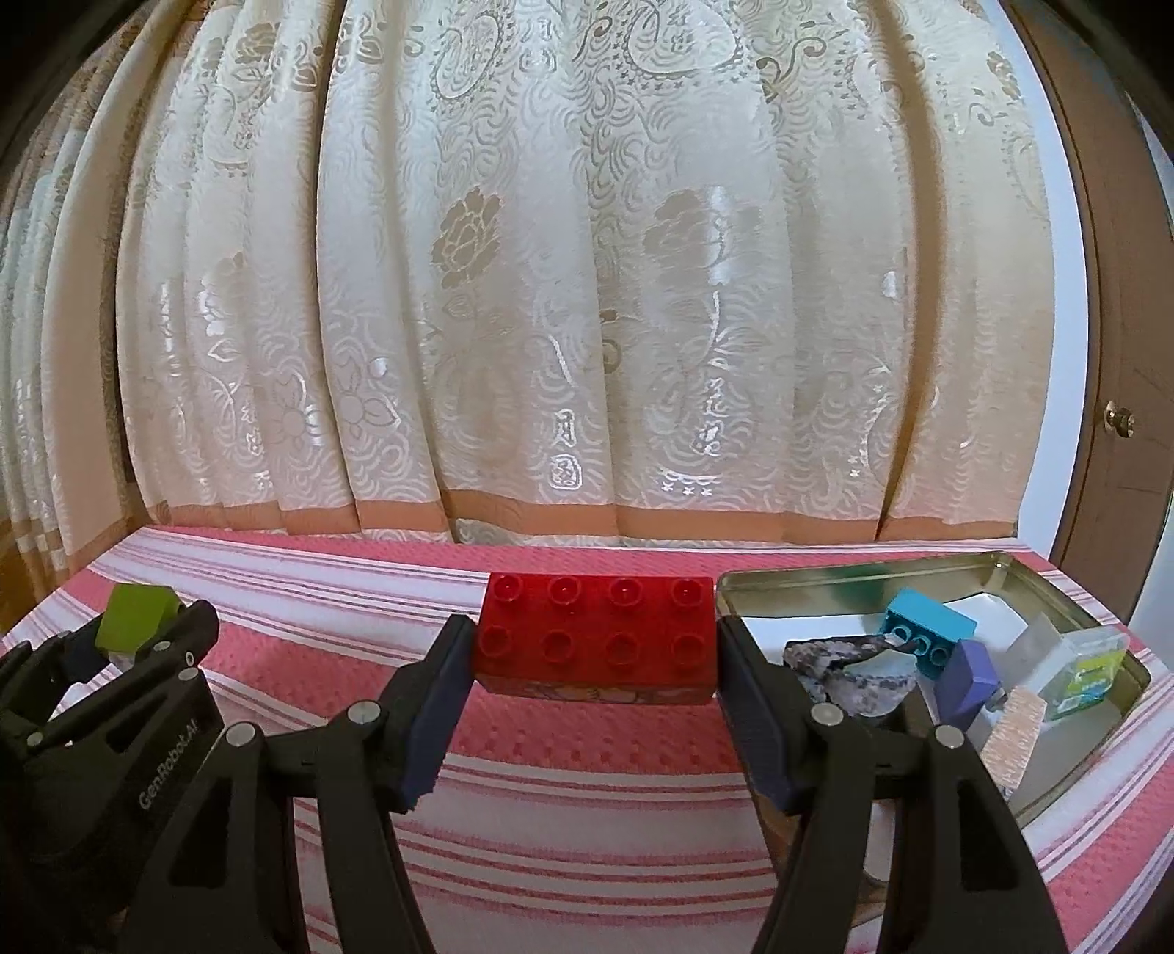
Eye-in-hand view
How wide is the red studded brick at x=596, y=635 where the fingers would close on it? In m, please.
0.032 metres
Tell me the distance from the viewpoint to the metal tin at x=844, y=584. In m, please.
0.266 metres
